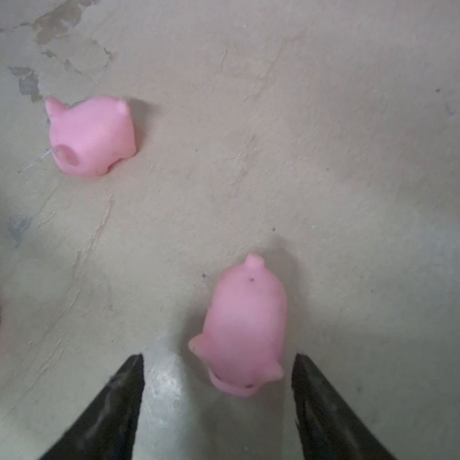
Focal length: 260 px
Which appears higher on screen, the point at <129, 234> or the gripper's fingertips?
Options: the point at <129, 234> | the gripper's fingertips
the point at <129, 234>
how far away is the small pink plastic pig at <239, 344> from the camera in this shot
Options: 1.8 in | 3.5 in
3.5 in
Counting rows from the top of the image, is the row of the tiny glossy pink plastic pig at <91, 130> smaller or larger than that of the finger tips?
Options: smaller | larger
smaller
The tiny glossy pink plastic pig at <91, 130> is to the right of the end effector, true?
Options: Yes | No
No
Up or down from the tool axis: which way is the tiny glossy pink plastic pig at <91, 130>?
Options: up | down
up
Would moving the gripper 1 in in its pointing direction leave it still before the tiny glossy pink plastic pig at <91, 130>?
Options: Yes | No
Yes
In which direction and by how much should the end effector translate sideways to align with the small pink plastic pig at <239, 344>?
right by 0.3 in
